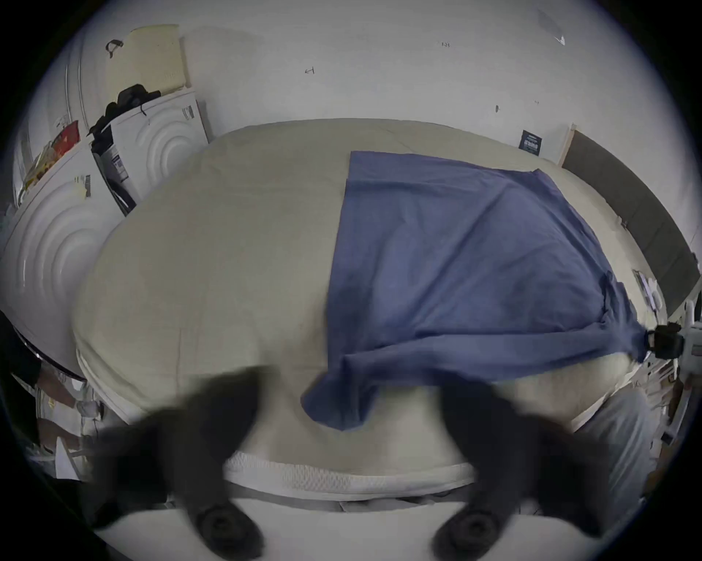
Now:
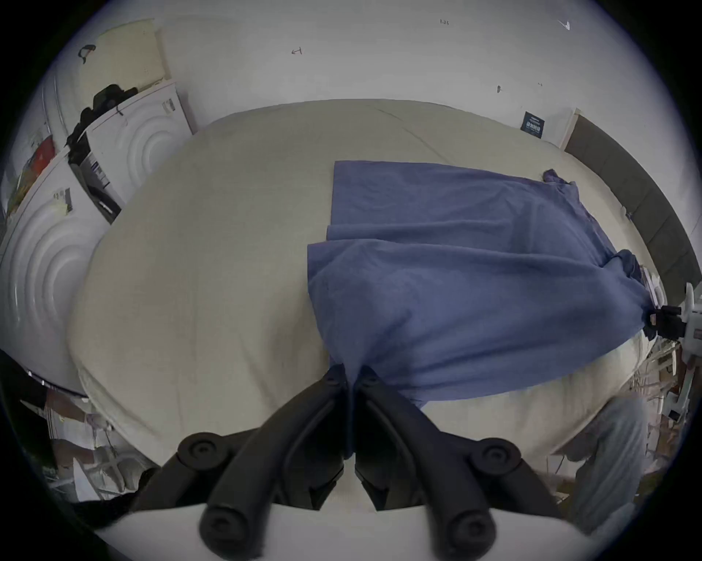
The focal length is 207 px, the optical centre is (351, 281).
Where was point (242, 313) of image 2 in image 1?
[250, 296]
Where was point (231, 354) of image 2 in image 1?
[236, 332]
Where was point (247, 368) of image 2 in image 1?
[250, 346]
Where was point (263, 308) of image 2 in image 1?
[271, 291]
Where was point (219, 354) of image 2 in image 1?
[224, 332]
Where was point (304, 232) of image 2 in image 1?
[313, 229]
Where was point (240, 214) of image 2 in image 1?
[253, 212]
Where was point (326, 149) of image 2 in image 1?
[335, 161]
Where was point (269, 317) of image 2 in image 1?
[276, 300]
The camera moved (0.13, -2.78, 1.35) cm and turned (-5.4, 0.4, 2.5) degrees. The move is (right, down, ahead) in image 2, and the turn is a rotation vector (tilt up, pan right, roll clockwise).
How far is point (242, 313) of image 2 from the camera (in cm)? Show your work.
In image 1: (250, 296)
Lens distortion: too large to triangulate
Depth by eye ≈ 16.9 cm
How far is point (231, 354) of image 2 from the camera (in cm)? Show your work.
In image 1: (236, 332)
Lens distortion: too large to triangulate
Depth by eye ≈ 15.1 cm
